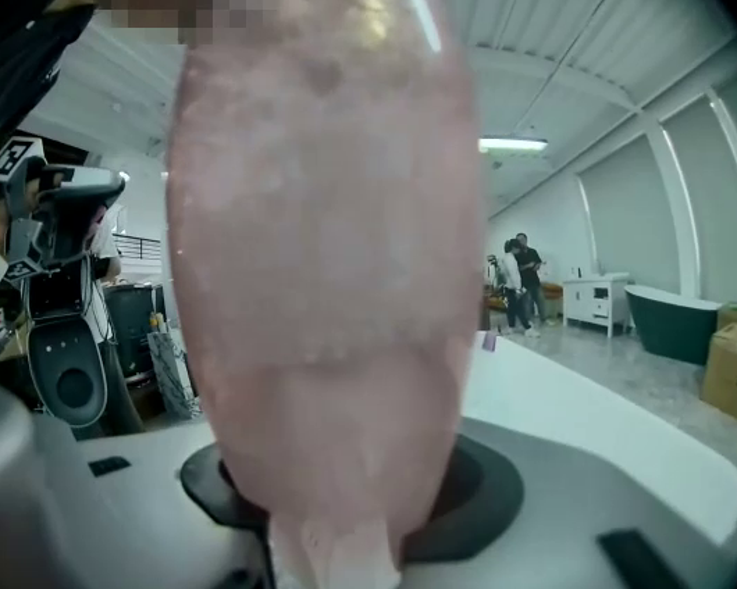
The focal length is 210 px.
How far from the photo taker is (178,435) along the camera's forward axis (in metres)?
1.101

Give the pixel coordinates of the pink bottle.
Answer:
(317, 261)

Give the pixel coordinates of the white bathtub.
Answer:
(595, 413)

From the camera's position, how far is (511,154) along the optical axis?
8.694 feet

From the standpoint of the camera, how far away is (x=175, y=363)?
1289mm

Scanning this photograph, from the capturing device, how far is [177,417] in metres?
1.308

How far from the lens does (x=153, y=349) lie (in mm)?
1297

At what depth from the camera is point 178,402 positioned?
130.2 cm

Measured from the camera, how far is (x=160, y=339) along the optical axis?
129.1 centimetres
